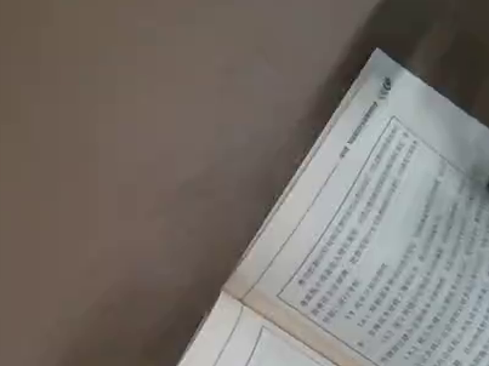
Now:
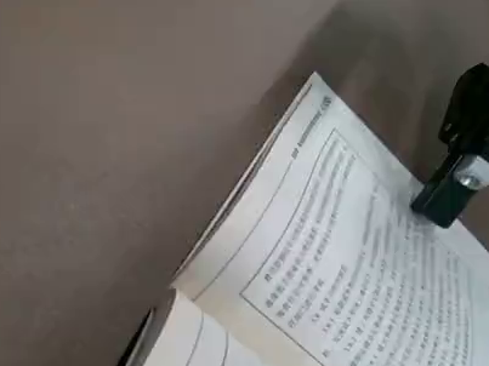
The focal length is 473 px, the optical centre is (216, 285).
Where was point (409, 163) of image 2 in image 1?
out of view
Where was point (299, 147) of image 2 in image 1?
[349, 144]
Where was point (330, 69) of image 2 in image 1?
[396, 44]
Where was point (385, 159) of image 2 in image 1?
[458, 135]
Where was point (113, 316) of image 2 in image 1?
[174, 321]
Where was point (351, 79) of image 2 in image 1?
[421, 47]
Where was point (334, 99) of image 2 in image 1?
[394, 84]
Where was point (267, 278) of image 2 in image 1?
[300, 281]
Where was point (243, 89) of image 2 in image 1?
[293, 95]
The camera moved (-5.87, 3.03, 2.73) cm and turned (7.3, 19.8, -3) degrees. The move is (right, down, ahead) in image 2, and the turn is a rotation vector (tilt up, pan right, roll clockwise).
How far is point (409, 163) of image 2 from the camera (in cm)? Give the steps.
Match in image 1: out of view, so can't triangulate
Depth by eye ≈ 29.5 cm
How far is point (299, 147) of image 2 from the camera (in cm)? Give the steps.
Match in image 1: (349, 144)
Lens distortion: small
Corrected for the turn = (349, 144) rotated by (-7.3, -19.8, 3) degrees = (186, 214)
Shift in x = 186 − 299 = -113 px
Pixels from centre = 186 − 216 = -30 px
Depth = (focal length × move right − pixels from centre × move ahead) / shift = (473 × (-5.87) − (-30) × 2.73) / (-113) = (-2776.51 − (-81.9)) / (-113) = -2694.61 / (-113) = 23.8 cm
